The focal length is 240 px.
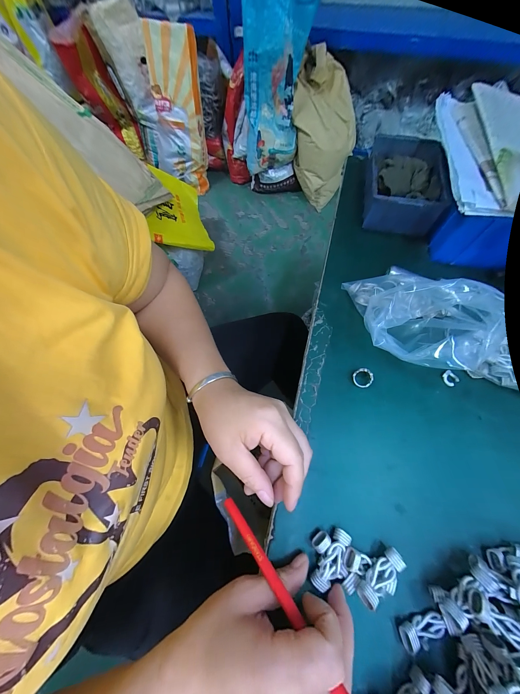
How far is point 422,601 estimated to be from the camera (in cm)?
19.2

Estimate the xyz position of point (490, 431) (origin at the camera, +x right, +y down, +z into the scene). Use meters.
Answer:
(0.237, 0.086, 0.242)

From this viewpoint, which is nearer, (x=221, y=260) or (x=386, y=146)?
(x=386, y=146)

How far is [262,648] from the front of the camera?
14.0 cm

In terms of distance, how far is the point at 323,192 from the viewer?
1.318 meters

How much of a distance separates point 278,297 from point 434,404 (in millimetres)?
989

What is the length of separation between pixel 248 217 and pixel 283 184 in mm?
277

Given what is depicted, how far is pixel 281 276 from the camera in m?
1.242

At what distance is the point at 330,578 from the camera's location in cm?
19.1

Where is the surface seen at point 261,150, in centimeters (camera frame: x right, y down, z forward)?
(0.8, -109.6, 131.2)

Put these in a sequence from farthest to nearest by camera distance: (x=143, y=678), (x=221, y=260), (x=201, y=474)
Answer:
(x=221, y=260), (x=201, y=474), (x=143, y=678)

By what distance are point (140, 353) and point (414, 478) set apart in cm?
27.3

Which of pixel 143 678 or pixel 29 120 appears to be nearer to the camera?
pixel 29 120

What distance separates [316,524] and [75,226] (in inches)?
11.57

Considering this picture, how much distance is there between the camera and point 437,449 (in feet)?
0.769

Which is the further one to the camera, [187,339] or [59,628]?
[187,339]

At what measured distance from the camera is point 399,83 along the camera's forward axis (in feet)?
3.373

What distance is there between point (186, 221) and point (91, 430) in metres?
1.173

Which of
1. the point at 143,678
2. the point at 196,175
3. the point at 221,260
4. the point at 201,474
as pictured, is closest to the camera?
the point at 143,678

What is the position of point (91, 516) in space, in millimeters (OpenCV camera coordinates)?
(-114, 114, 158)

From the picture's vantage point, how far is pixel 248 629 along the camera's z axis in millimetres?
150

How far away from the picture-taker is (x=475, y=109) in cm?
27.7

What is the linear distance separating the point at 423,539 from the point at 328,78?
1607mm
